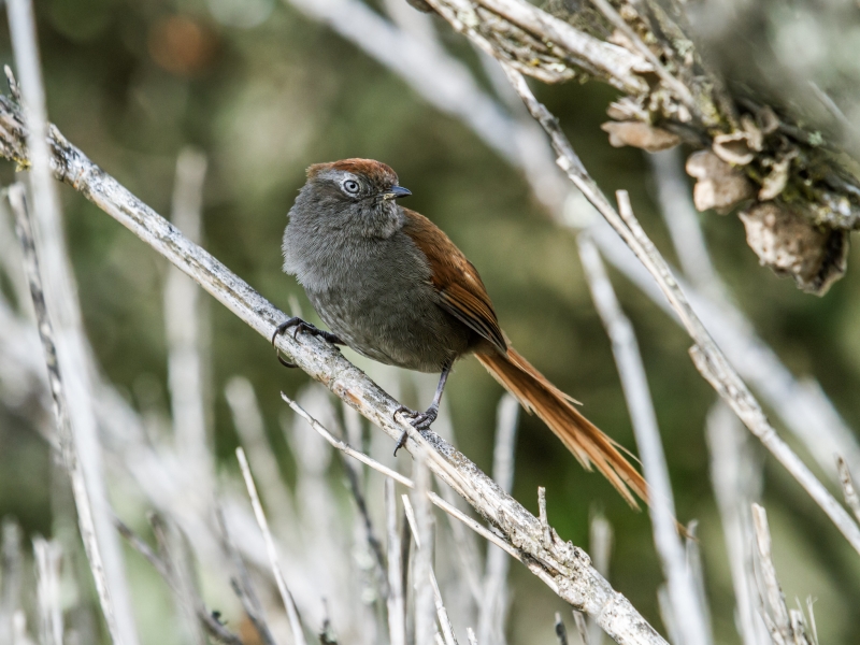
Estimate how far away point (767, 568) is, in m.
4.332
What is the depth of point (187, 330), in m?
4.870
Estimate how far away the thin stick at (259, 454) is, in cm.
488.7
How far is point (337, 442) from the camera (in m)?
4.806
